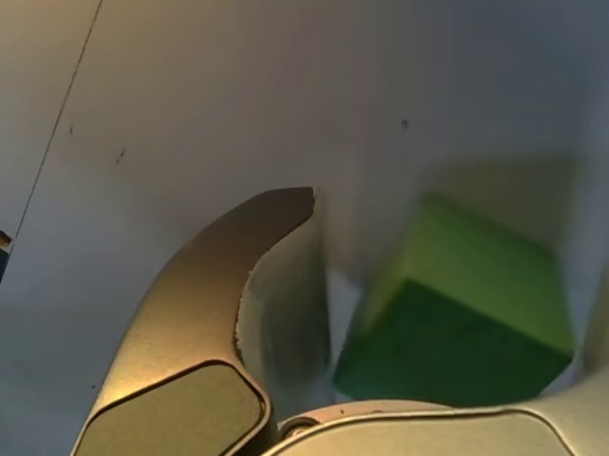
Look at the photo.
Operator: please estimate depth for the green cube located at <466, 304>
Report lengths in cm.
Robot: 10.1 centimetres
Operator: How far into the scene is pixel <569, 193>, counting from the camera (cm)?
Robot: 12.5 centimetres
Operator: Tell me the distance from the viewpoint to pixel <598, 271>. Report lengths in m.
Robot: 0.132 metres
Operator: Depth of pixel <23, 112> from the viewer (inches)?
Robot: 6.3 inches
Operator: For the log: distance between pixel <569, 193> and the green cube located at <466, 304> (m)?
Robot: 0.046 metres
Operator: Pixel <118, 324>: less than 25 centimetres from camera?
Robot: yes
